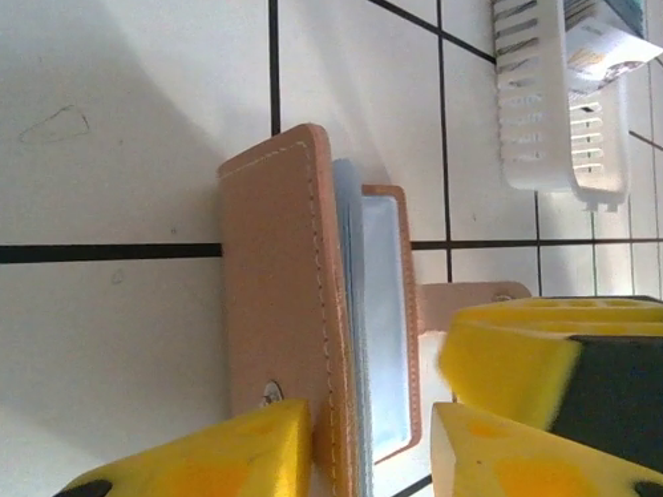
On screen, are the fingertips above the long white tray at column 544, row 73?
No.

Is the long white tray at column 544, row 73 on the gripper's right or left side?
Right, as far as I can tell.

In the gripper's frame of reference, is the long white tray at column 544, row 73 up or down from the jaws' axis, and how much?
It's 2.9 centimeters up in the gripper's frame.

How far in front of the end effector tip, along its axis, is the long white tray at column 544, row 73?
20.1 centimeters along the approach axis.

